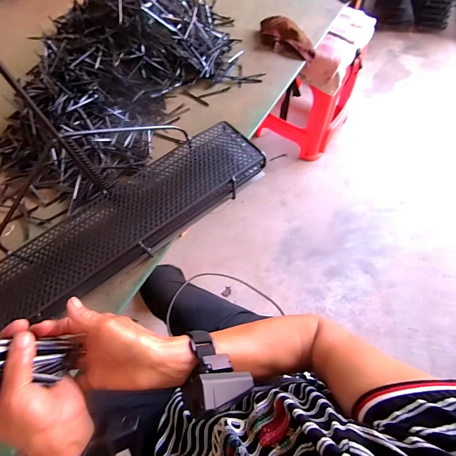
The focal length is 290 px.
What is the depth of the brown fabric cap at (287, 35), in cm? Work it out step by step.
Edge pixels: (259, 29), (314, 50)
Physical span ~ 16.3 cm
Span in the image = sqrt((314 - 259)**2 + (50 - 29)**2) = 59 px
Distance = focal length * physical span / span in the image = 290 * 16.3 / 59 = 80.1 cm
